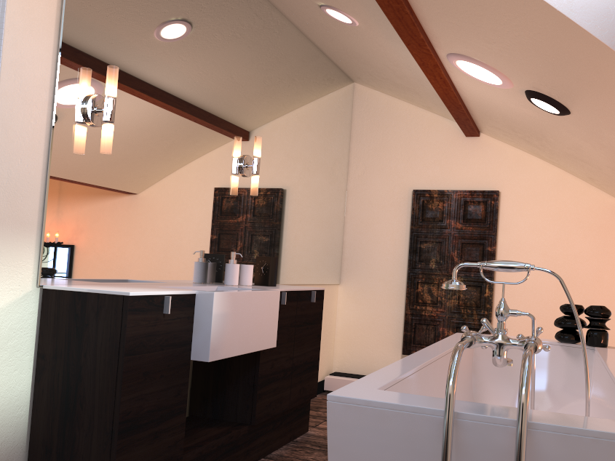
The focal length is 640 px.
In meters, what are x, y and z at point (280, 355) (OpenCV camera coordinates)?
(-0.14, 0.64, 3.27)

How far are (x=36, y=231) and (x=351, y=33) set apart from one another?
2246 millimetres

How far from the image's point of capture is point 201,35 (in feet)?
10.4

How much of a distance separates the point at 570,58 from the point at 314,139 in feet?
7.89

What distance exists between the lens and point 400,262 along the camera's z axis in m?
5.05

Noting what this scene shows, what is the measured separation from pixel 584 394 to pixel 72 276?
2.45m

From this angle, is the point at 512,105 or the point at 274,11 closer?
the point at 512,105

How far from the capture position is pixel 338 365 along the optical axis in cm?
519

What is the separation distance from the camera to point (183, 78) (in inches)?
119

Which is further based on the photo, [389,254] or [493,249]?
[389,254]

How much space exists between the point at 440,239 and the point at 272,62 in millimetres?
1910

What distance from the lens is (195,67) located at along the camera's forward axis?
311cm

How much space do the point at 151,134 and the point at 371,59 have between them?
6.26 ft

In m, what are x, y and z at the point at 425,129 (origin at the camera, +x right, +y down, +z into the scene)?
(0.93, -0.80, 5.09)

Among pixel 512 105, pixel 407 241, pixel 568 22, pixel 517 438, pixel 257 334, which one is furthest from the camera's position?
pixel 407 241

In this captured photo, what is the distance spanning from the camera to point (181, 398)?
243 cm

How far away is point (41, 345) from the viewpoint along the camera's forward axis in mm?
2222

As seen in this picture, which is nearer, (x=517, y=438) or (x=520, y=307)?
(x=517, y=438)

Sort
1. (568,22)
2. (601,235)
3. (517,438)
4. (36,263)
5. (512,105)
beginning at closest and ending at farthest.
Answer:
(517,438)
(568,22)
(36,263)
(512,105)
(601,235)

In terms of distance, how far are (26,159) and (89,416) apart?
0.88 metres

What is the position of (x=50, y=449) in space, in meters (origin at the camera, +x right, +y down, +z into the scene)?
(-0.88, 0.75, 2.19)

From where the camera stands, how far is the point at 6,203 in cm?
210

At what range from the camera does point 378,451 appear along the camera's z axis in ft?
5.12
